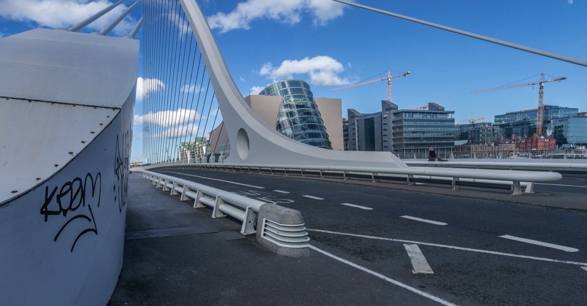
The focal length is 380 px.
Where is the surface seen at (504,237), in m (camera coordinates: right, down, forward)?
(3.65, 1.46, 6.49)

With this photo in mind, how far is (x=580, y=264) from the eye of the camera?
492 centimetres

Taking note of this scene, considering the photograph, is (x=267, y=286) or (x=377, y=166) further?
(x=377, y=166)

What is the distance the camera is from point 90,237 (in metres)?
2.97

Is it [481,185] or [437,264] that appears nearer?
[437,264]

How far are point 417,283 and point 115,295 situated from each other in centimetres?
341

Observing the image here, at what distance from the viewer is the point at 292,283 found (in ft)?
14.8

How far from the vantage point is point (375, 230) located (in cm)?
737

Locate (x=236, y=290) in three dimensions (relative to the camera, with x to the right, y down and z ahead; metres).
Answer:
(-0.65, 1.56, 4.27)

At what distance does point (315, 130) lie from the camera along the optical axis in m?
55.7

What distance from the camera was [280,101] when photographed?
6575 centimetres

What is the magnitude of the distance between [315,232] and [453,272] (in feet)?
9.98

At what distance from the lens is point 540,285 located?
4.26m

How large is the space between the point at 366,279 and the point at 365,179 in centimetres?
1401

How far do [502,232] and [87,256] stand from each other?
6.67 m

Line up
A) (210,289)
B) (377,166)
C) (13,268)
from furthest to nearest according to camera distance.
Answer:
(377,166), (210,289), (13,268)

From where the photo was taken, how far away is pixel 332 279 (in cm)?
463

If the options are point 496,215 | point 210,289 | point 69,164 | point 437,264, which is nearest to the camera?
point 69,164

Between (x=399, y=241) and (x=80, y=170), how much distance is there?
206 inches

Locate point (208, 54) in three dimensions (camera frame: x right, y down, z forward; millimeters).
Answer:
(-8088, -9386, 35594)

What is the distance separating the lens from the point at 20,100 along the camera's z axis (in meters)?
3.08

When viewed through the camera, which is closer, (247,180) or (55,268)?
(55,268)

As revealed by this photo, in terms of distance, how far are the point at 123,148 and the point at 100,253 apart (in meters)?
1.35
